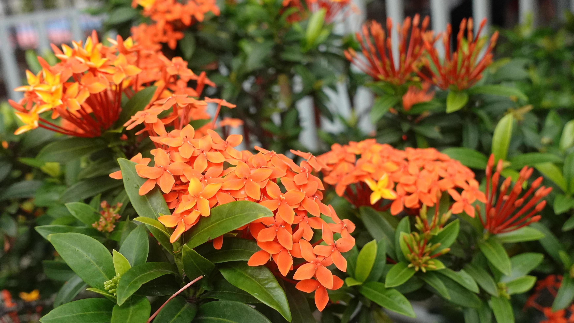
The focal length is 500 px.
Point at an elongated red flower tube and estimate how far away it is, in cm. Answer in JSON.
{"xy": [512, 201], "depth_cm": 26.1}
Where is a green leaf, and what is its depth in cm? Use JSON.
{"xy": [144, 201], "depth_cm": 21.7}
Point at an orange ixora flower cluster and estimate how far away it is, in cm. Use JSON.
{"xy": [258, 184], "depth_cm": 20.5}
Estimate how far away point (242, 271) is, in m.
0.207
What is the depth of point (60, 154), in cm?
26.7
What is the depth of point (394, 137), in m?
0.375
